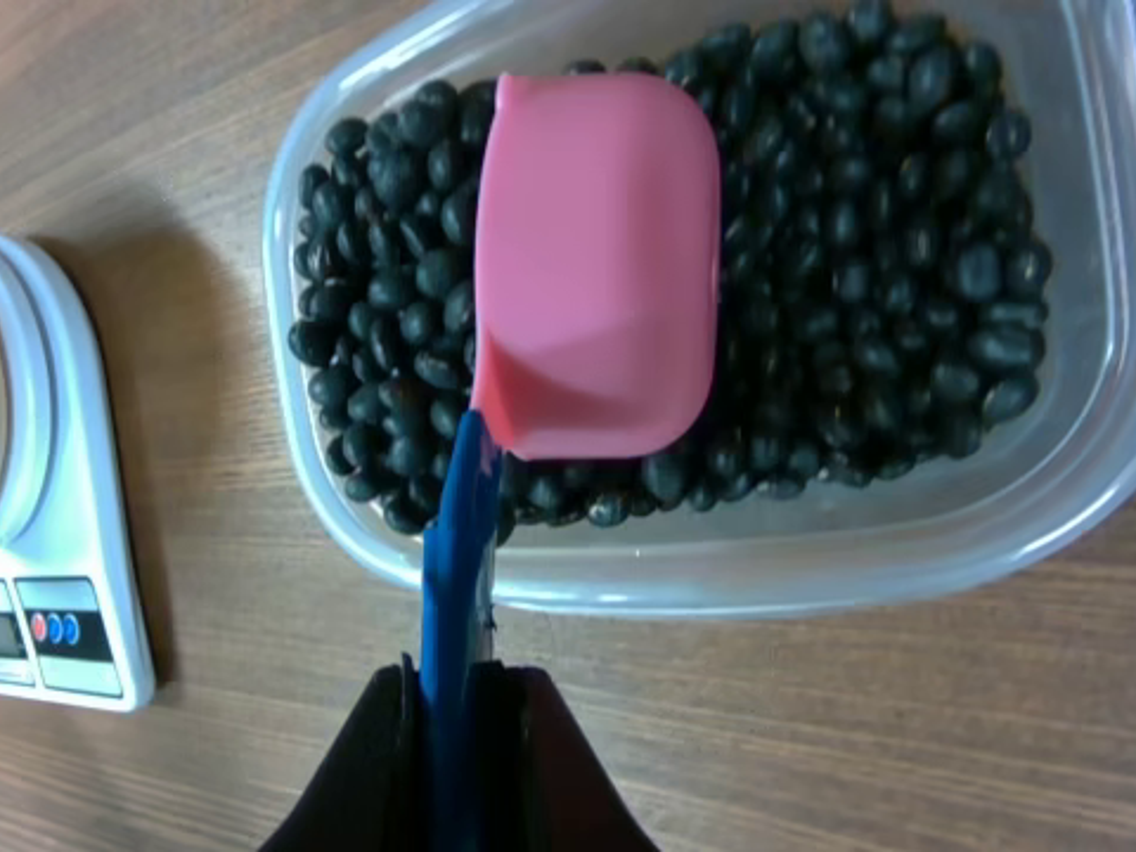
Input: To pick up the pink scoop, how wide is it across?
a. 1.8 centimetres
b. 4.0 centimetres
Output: b.
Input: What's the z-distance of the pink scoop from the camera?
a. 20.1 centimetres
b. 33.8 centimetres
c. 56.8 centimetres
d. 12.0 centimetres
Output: d.
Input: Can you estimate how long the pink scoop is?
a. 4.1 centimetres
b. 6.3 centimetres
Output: b.
